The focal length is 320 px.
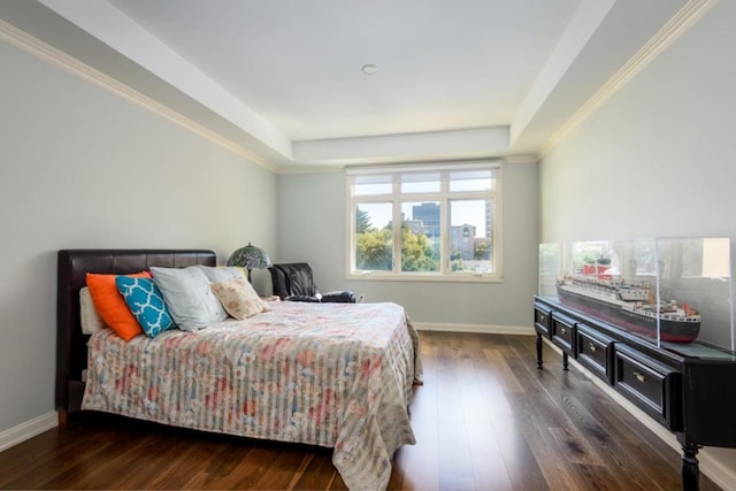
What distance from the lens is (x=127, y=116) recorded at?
8.73ft

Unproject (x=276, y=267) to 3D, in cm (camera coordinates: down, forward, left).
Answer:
(27, 399, 112)

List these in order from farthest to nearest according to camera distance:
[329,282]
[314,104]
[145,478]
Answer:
1. [329,282]
2. [314,104]
3. [145,478]

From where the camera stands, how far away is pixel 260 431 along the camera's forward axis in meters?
1.85

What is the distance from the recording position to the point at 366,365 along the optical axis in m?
1.73

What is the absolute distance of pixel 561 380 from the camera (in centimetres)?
294

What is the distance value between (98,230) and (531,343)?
4.60 m

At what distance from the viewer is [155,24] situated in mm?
2260

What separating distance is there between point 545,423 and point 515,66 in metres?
2.81

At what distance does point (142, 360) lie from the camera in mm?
2008

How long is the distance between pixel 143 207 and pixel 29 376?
1.40m

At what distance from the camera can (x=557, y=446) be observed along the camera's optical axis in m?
1.93

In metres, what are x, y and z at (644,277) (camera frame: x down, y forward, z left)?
(0.18, 1.85, -1.57)

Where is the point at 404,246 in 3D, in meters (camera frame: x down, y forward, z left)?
(0.02, 4.99, -0.56)

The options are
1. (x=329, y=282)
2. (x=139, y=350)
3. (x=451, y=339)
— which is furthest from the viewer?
(x=329, y=282)

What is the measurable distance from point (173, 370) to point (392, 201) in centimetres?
370

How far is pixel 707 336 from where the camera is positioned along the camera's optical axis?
167 cm

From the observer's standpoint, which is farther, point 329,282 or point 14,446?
point 329,282

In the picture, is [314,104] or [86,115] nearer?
[86,115]

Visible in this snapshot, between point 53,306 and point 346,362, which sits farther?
point 53,306

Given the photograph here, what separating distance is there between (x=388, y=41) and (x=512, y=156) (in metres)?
2.84

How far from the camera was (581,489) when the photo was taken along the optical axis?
1.58 metres

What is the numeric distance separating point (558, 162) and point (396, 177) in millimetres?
2141
